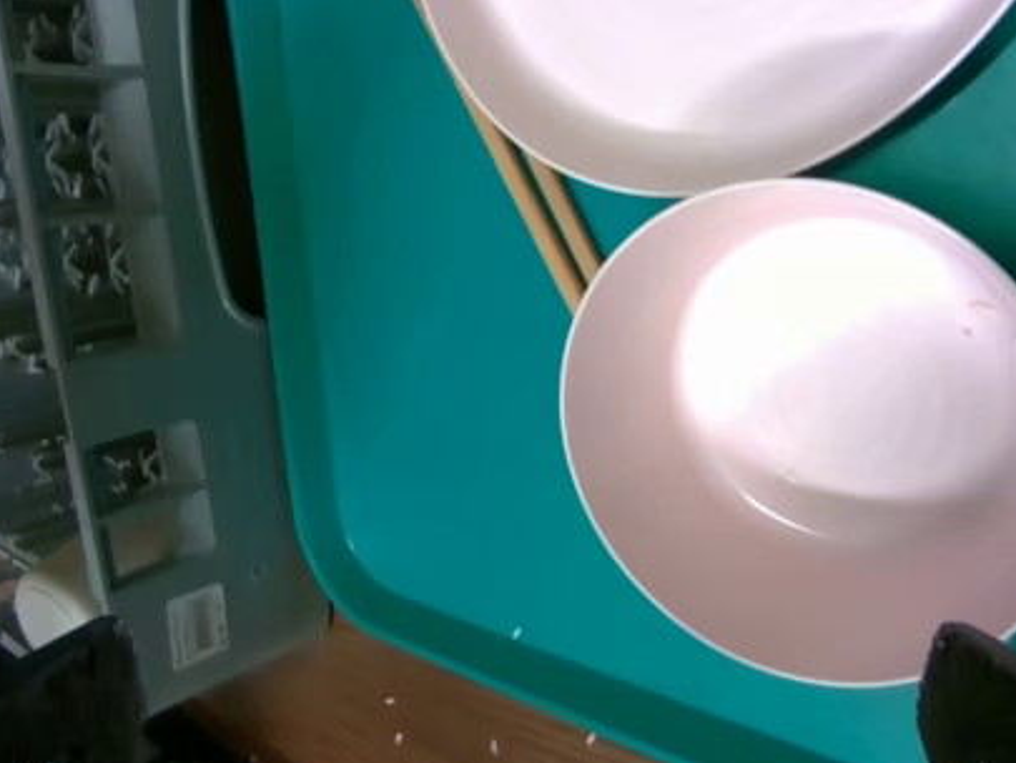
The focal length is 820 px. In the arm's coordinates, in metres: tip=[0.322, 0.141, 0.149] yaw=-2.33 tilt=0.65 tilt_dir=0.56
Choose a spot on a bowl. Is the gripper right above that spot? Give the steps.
Bowl: pixel (826, 422)
Going straight down, the gripper lands at: (873, 376)
Error right in the picture: about -0.010 m
Error up in the picture: about -0.015 m
Picture right, in the arm's axes = (cos(yaw), sin(yaw)) = (cos(-2.33), sin(-2.33)) = (-0.688, -0.725)
Picture up, in the arm's axes = (-sin(yaw), cos(yaw)) = (0.725, -0.688)
Move = error right * picture right + error up * picture up = -0.010 * (-0.688, -0.725) + (-0.015) * (0.725, -0.688) = (-0.004, 0.018) m
New position = tip + move = (0.322, 0.141) + (-0.004, 0.018) = (0.318, 0.159) m
Distance to move = sqrt((-0.004)^2 + 0.018^2) = 0.018 m
Lined up (within 0.02 m)? 0.018 < 0.02, so yes
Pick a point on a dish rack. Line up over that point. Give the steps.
Dish rack: pixel (1, 53)
Going straight down, the gripper lands at: (873, 376)
Error right in the picture: about -0.269 m
Error up in the picture: about 0.086 m
Picture right, in the arm's axes = (cos(yaw), sin(yaw)) = (cos(-2.33), sin(-2.33)) = (-0.688, -0.725)
Picture up, in the arm's axes = (-sin(yaw), cos(yaw)) = (0.725, -0.688)
Move = error right * picture right + error up * picture up = -0.269 * (-0.688, -0.725) + 0.086 * (0.725, -0.688) = (0.247, 0.136) m
New position = tip + move = (0.322, 0.141) + (0.247, 0.136) = (0.569, 0.277) m
Distance to move = sqrt(0.247^2 + 0.136^2) = 0.282 m
Already lined up (within 0.02 m)? 0.282 >= 0.02, so no
